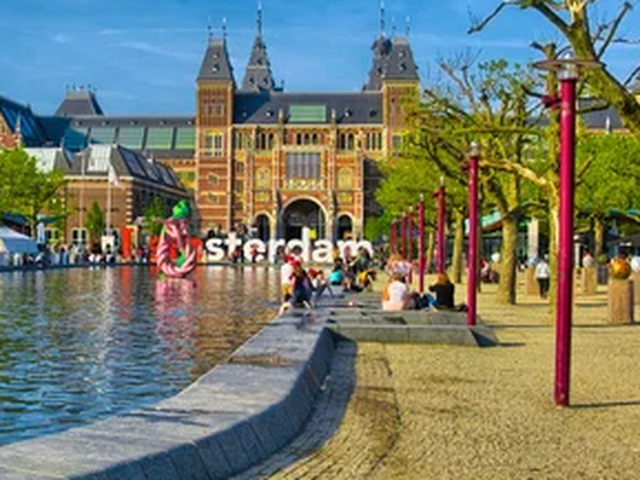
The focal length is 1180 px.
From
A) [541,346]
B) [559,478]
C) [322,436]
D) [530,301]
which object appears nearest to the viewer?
[559,478]

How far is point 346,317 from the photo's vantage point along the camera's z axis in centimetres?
2010

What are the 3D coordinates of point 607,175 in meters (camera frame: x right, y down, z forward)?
(11.82, -2.68, 50.10)

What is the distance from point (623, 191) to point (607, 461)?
4216 cm

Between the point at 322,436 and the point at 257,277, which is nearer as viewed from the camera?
the point at 322,436

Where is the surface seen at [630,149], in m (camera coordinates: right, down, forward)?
(12.38, -3.68, 48.77)

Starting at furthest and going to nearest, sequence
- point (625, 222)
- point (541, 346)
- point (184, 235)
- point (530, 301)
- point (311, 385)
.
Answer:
point (625, 222) > point (184, 235) > point (530, 301) > point (541, 346) > point (311, 385)

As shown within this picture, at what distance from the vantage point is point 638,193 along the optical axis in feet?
164

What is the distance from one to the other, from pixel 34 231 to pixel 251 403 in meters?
69.7

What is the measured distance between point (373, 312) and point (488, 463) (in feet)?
44.8

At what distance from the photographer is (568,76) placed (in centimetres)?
1159

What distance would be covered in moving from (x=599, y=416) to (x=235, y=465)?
4.17 metres

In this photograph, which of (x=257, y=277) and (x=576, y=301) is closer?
(x=576, y=301)

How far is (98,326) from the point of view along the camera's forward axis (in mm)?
19949

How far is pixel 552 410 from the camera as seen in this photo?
10.6 meters

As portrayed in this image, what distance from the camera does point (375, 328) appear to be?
17.9 meters

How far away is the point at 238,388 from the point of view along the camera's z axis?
945 centimetres

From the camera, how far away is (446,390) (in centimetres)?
1196

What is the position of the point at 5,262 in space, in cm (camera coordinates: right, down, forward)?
(-1550, 112, 5690)

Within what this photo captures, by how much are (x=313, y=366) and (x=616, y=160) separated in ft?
130

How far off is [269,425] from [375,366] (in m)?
6.26

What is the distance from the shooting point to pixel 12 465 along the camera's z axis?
5905mm

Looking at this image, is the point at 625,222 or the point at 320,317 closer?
the point at 320,317
